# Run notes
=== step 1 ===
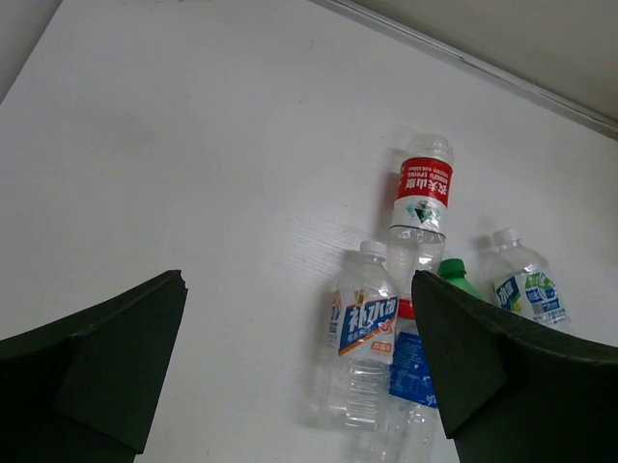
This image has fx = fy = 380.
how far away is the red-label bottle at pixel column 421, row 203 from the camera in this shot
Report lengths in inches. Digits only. 17.3
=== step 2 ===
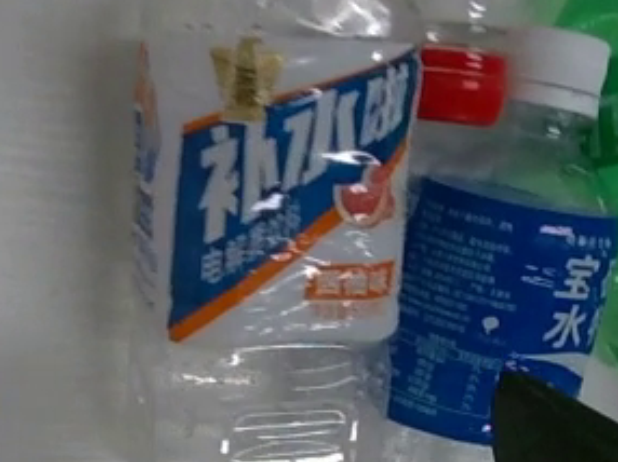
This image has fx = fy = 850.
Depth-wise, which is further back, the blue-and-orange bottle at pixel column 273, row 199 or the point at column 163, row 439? point at column 163, row 439
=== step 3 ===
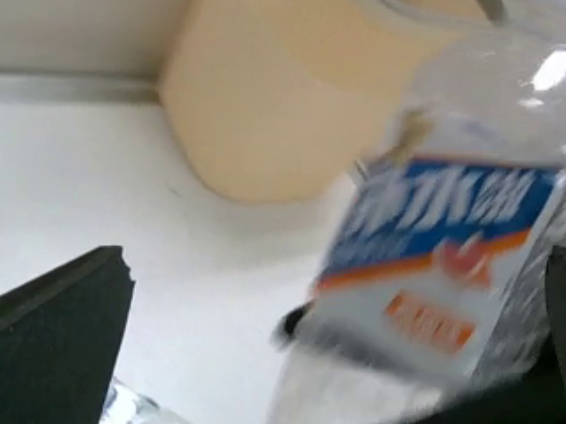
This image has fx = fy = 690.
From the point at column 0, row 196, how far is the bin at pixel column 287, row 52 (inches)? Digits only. 10.9
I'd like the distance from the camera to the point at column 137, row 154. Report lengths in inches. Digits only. 28.7
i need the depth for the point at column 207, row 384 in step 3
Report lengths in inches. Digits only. 24.2
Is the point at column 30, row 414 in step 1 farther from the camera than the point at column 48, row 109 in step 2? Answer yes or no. no
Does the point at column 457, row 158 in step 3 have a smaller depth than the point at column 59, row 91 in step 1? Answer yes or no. yes
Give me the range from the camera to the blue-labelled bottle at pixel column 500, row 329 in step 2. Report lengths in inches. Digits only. 8.9
